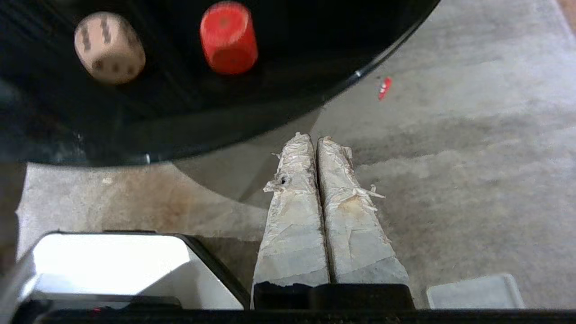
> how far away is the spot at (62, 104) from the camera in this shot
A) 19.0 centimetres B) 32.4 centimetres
B
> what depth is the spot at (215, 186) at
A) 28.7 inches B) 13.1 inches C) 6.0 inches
A
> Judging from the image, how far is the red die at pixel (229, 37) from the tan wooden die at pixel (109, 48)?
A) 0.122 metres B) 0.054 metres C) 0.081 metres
A
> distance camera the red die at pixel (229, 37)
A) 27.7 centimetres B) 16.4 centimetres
A
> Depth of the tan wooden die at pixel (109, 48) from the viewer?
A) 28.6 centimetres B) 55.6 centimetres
A
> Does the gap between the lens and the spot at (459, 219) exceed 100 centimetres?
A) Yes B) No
B
